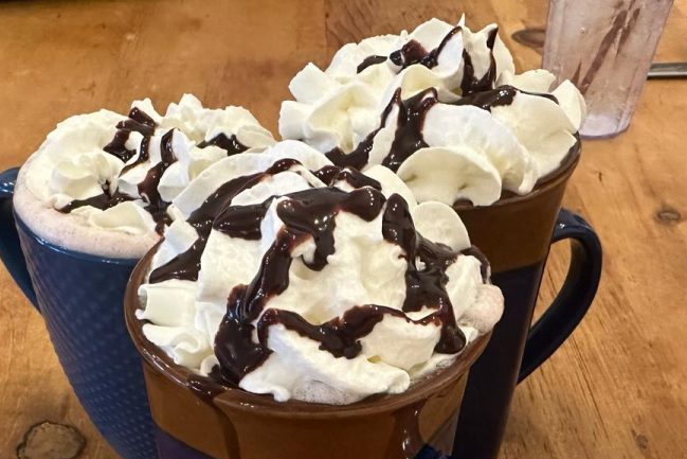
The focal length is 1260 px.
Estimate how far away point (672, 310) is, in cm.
59.2
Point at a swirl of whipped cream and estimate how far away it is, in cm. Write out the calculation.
Position in the image: (311, 281)
Opposite edges: (151, 265), (500, 296)
Apparent span = sqrt((500 - 151)**2 + (296 - 265)**2) = 350 px
Actual span ~ 10.6 cm
Depth = focal length * actual span / apparent span = 1260 * 10.6 / 350 = 38.2 cm
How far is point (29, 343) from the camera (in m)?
0.572
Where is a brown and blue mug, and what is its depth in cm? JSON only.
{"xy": [519, 284], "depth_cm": 45.9}
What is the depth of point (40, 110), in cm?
74.8
